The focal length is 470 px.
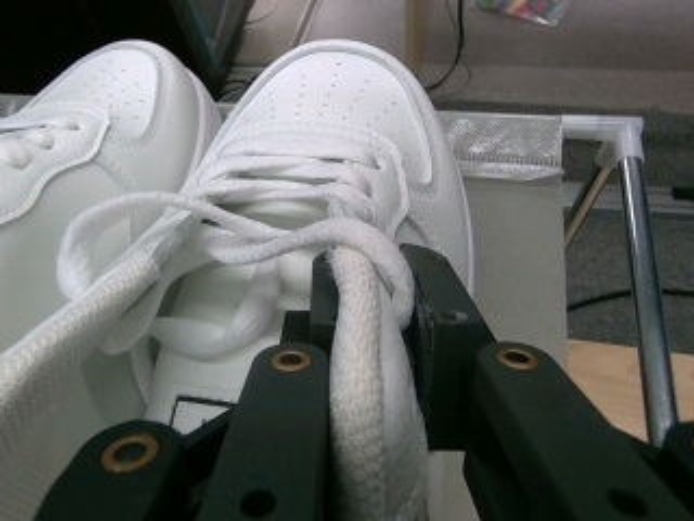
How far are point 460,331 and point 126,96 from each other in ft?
0.60

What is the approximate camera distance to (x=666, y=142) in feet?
4.14

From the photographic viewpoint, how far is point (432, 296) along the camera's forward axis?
0.284ft

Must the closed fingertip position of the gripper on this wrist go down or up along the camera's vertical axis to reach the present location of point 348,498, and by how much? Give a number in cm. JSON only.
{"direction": "down", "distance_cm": 2.5}

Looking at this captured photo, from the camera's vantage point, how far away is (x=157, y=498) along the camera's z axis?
5.1 cm

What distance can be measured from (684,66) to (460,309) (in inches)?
68.01

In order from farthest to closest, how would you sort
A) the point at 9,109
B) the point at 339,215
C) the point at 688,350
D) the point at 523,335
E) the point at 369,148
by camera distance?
the point at 688,350
the point at 9,109
the point at 523,335
the point at 369,148
the point at 339,215

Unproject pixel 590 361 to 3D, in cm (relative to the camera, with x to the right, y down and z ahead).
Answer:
(18.5, 7.6, 35.9)

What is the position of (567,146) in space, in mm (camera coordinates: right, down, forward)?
(117, -61, 253)

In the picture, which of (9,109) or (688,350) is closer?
(9,109)

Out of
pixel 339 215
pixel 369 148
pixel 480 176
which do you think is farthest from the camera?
pixel 480 176

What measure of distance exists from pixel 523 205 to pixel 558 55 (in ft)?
5.03

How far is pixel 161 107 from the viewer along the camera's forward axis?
0.20m

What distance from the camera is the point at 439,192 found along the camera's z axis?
0.16 meters

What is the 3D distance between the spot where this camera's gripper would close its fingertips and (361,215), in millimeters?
17

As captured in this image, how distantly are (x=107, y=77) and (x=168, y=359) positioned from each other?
5.45 inches

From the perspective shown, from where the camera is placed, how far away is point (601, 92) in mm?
1380

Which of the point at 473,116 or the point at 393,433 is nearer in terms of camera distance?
the point at 393,433

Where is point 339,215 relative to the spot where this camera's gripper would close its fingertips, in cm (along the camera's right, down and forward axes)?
(-0.8, -1.7, 0.1)

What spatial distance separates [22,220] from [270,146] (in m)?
0.07

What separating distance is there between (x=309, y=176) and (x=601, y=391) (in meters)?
0.32

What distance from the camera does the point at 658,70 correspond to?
1.39m

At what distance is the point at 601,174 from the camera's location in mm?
241

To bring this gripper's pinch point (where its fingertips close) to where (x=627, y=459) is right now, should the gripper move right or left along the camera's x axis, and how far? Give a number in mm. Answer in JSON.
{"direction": "right", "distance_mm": 25}

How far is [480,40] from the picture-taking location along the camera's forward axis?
5.172 ft

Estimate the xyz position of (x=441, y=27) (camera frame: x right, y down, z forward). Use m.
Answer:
(0.324, -0.802, 1.620)

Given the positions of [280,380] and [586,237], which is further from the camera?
[586,237]
